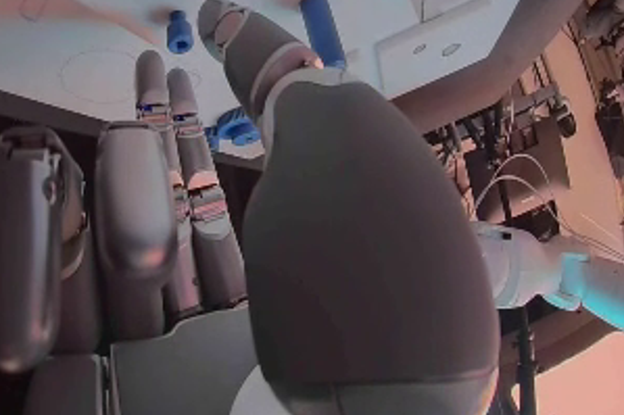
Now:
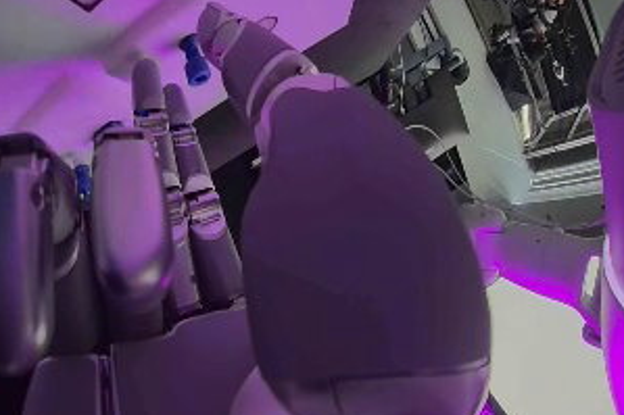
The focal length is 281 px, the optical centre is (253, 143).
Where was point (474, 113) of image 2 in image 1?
[577, 170]
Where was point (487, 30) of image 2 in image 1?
[597, 84]
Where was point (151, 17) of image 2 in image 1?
[412, 30]
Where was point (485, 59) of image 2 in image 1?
[593, 115]
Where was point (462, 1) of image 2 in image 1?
[575, 49]
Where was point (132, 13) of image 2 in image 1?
[406, 25]
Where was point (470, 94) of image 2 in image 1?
[575, 151]
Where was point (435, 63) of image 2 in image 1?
[543, 110]
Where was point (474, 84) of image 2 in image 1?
[581, 140]
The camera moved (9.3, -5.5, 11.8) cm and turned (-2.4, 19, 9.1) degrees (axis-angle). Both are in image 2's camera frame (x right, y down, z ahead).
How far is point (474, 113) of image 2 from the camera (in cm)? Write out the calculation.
In image 1: (577, 170)
Lens distortion: too large to triangulate
Depth ≈ 251.0 cm
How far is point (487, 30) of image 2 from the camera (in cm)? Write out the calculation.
In image 1: (597, 84)
Lens distortion: too large to triangulate
Depth ≈ 234.9 cm
